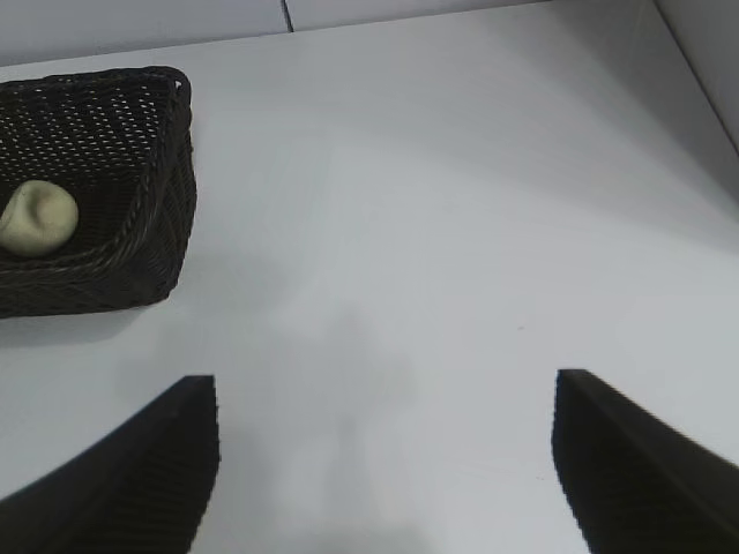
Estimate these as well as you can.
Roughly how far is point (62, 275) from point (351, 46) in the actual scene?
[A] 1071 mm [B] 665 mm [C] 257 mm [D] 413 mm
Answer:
[D]
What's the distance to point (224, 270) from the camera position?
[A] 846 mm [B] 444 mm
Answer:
[B]
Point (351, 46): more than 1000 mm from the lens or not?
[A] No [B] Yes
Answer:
[A]
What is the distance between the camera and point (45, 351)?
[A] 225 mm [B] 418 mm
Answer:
[B]
